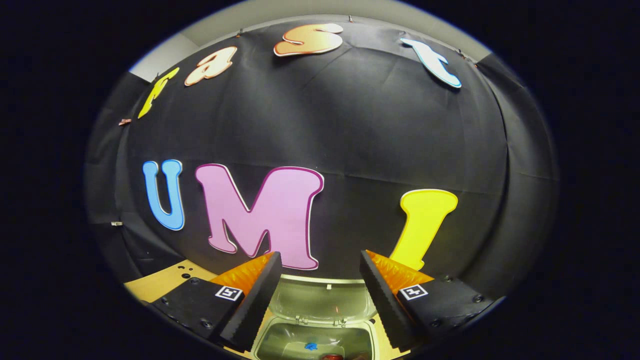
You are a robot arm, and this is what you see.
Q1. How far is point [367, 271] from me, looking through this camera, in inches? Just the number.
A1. 4.4

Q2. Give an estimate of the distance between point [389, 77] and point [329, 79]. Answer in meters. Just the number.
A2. 0.138

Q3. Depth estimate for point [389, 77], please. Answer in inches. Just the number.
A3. 10.2

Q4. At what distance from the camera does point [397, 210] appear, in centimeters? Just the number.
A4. 30.8

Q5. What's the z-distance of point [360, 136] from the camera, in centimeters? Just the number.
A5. 29.2

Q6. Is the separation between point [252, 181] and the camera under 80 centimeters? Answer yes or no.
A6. Yes

